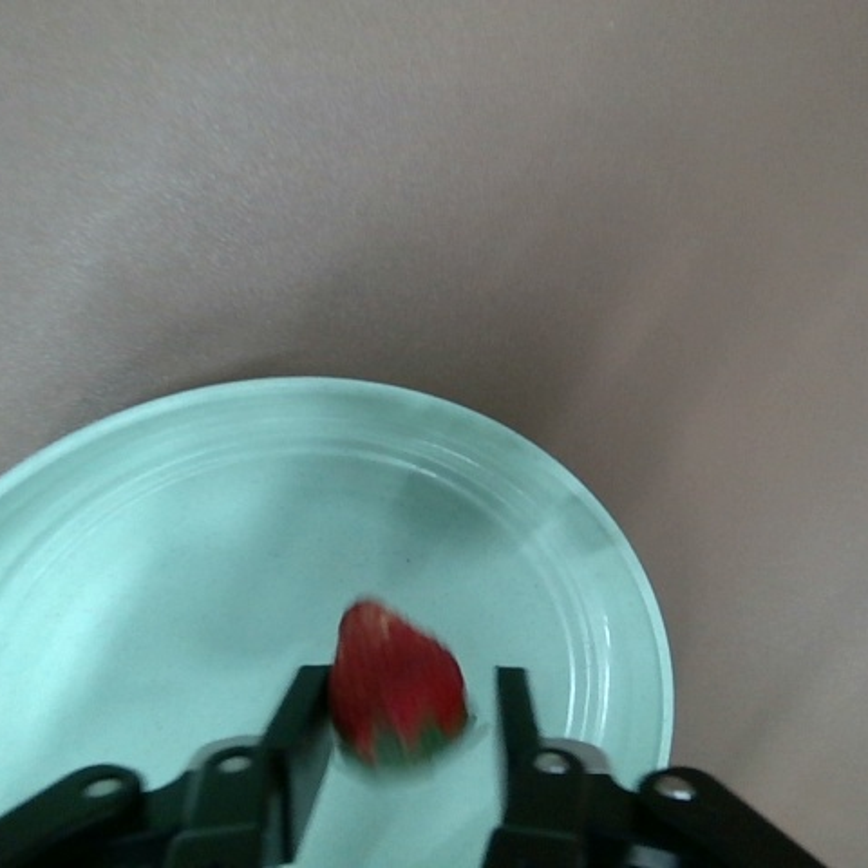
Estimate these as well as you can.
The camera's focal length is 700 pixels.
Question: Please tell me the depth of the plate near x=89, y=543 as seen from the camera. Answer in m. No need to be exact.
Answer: 0.17 metres.

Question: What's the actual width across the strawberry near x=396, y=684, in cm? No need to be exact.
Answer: Roughly 3 centimetres.

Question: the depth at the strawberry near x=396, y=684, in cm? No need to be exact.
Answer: I'd say 14 centimetres.

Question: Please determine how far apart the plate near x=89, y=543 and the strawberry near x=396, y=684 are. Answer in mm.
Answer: Best guess: 82 millimetres.

